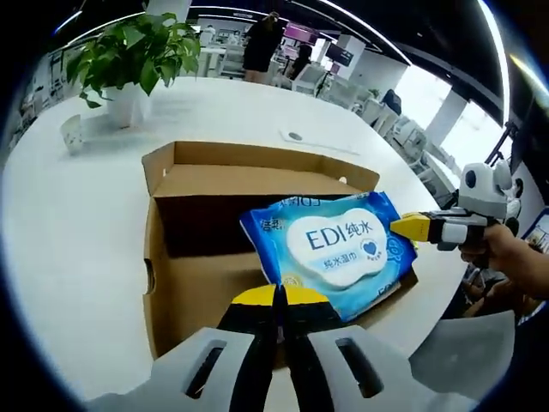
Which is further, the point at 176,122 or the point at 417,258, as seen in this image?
the point at 176,122

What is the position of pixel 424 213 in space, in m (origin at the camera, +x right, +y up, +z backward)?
(0.179, -0.011, -0.174)

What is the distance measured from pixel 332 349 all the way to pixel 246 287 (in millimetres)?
174

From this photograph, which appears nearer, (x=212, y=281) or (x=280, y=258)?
(x=280, y=258)

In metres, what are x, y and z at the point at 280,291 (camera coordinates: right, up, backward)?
(0.000, -0.056, -0.108)

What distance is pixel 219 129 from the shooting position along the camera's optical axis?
1.345ft

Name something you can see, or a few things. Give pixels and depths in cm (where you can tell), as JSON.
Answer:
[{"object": "potted plant", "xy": [129, 59]}, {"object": "small white cup", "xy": [73, 132]}, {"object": "blue wipes pack", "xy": [330, 250], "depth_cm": 14.7}, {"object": "open cardboard shoe box", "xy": [198, 282], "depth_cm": 18.4}, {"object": "round white table", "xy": [77, 224]}]

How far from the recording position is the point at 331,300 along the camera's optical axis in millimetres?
125

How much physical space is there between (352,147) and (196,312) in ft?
2.15

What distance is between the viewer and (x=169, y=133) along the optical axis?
13.55 inches

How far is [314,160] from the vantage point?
0.37 m

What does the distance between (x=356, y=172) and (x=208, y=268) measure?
0.28m

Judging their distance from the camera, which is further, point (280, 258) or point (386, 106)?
point (386, 106)

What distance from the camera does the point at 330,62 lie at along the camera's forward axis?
2855 millimetres

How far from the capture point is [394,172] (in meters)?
0.61

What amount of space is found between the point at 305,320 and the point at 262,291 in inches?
1.51

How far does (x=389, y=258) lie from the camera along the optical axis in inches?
6.13

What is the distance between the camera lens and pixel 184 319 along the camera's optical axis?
0.490 feet
